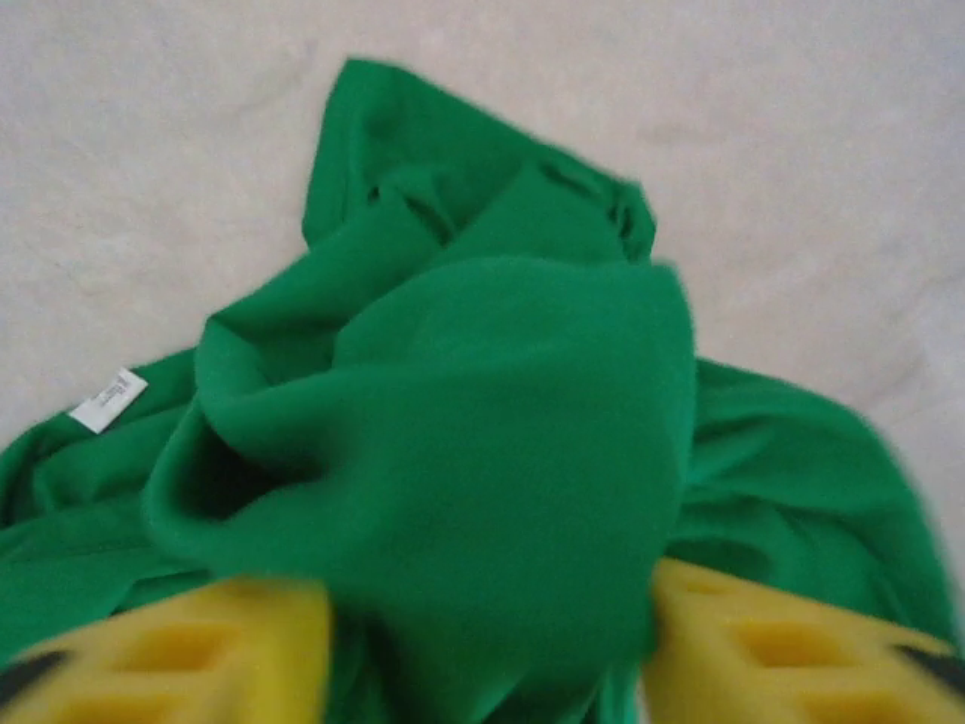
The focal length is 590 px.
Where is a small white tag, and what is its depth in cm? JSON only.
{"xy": [110, 400], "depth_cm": 23.5}
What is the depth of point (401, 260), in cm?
20.4
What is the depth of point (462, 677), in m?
0.08
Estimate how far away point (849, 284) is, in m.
0.27
